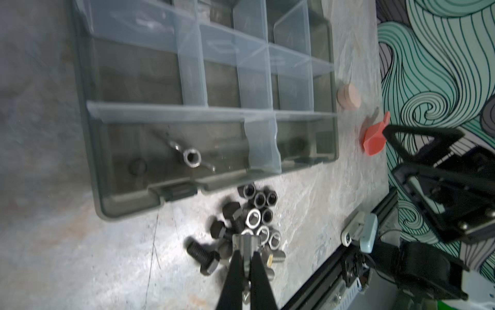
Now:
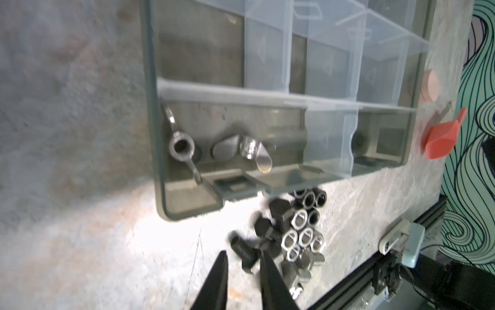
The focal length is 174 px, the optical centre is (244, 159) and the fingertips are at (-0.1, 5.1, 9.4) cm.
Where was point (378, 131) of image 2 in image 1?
[314, 135]
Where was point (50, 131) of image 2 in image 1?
out of view
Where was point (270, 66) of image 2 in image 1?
[195, 87]
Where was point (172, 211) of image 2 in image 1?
[112, 212]
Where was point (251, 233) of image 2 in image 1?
[207, 237]
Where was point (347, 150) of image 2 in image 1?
[275, 149]
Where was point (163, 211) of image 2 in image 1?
[102, 213]
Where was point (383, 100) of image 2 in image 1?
[304, 108]
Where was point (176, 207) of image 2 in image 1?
[117, 209]
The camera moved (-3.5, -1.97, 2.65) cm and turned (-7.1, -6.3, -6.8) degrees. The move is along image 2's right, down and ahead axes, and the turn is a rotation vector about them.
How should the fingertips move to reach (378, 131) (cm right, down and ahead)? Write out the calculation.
In image 1: (314, 135)
Lens distortion: small
Without the rotation = (314, 135) rotated by (7.1, 6.3, 6.8) degrees = (343, 121)
Disparity in x = 343 - 378 = -35 px
Pixels from centre = 343 - 244 = 99 px
Depth = (focal length * move right - pixels from centre * move ahead) / disparity = (174 * (-3.5) - 99 * 2.65) / (-35) = (-609 - 262.35) / (-35) = -871.35 / (-35) = 24.9 cm
Right of the camera ~ 19.3 cm
Down from the camera ~ -3.7 cm
Offset = (right, down, depth) - fingertips = (19.3, -3.7, 24.9) - (-0.1, 5.1, 9.4) = (19.4, -8.8, 15.5) cm
Is that point where the fingertips would close? no
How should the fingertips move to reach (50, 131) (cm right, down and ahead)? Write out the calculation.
In image 1: out of view, so can't triangulate
Depth by eye ~ 10.1 cm
Right of the camera = (x - centre x) * depth / focal length = (50 - 244) * 10.1 / 174 = -11.3 cm
Down from the camera = (y - centre y) * depth / focal length = (131 - 159) * 10.1 / 174 = -1.6 cm
Offset = (right, down, depth) - fingertips = (-11.3, -1.6, 10.1) - (-0.1, 5.1, 9.4) = (-11.2, -6.7, 0.7) cm
Is that point where the fingertips would close? no
